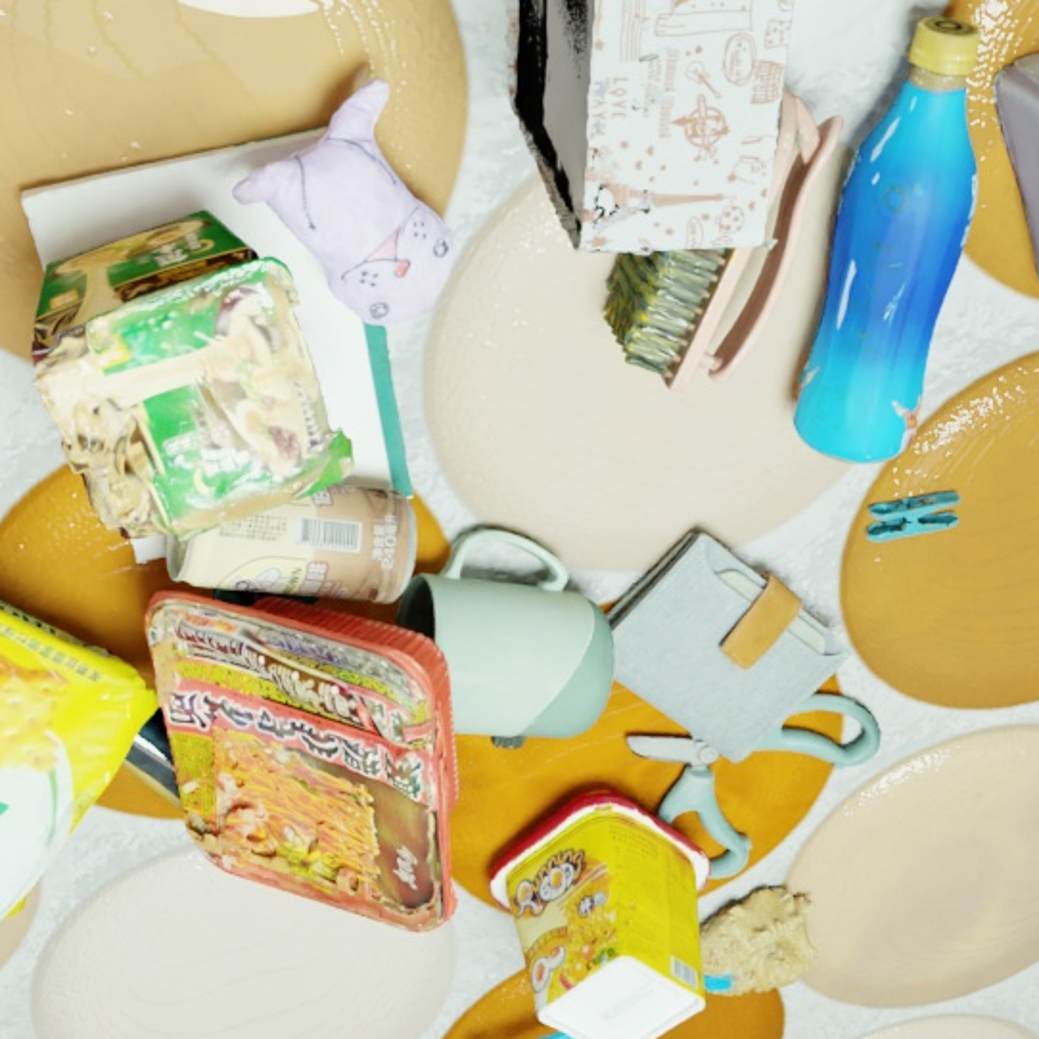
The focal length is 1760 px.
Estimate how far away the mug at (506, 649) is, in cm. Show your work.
Opposite edges: (506, 527), (506, 746)
Physical size across the line of sight ≈ 11.9 cm
Apparent size = 746 − 527 = 219 px
Depth = focal length × physical size / apparent size = 1760 × 11.9 / 219 = 95.6 cm
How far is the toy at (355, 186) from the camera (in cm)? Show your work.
Opposite edges: (298, 150), (425, 311)
Physical size across the line of sight ≈ 9.3 cm
Apparent size = √((425 − 298)² + (311 − 150)²) = 205 px
Depth = focal length × physical size / apparent size = 1760 × 9.3 / 205 = 79.8 cm
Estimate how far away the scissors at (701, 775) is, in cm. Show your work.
Opposite edges: (659, 804), (874, 754)
Physical size across the line of sight ≈ 13.8 cm
Apparent size = √((874 − 659)² + (804 − 754)²) = 221 px
Depth = focal length × physical size / apparent size = 1760 × 13.8 / 221 = 109.9 cm
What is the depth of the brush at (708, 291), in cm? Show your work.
Opposite edges: (807, 108), (626, 362)
Physical size across the line of sight ≈ 14.9 cm
Apparent size = √((807 − 626)² + (362 − 108)²) = 312 px
Depth = focal length × physical size / apparent size = 1760 × 14.9 / 312 = 84.1 cm
